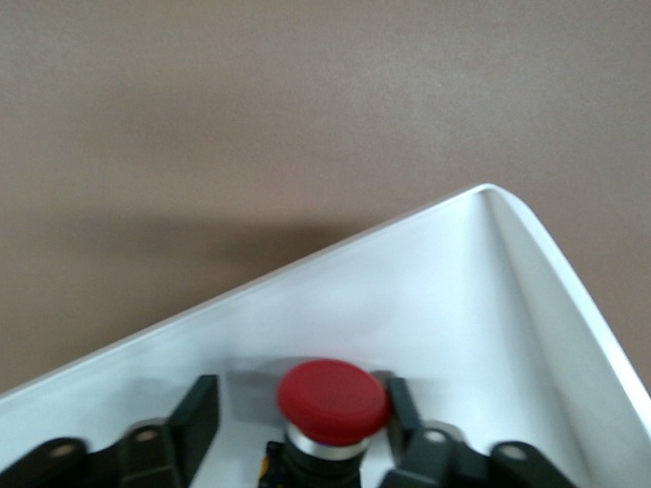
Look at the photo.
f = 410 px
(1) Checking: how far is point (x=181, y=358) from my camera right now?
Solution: around 0.154 m
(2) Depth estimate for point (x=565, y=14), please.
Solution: around 0.262 m
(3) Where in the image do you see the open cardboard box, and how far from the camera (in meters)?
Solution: not in frame
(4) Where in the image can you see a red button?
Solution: (x=331, y=400)
